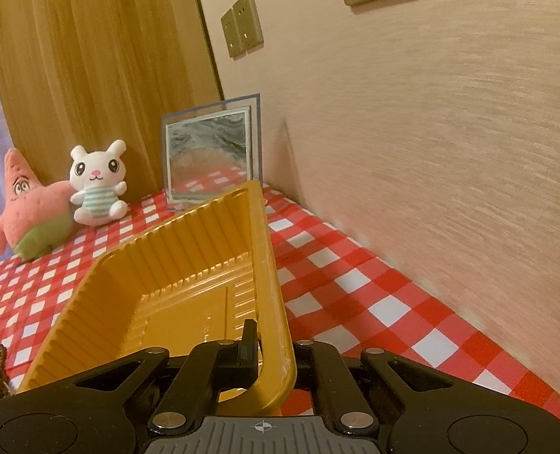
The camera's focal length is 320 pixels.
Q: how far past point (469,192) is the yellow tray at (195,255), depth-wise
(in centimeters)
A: 11.9
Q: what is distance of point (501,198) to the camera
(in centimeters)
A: 16.7
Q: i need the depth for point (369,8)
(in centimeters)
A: 20.5
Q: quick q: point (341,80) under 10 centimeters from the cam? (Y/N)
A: N
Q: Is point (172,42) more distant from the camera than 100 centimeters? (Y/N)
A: N
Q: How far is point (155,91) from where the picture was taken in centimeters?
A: 62.7
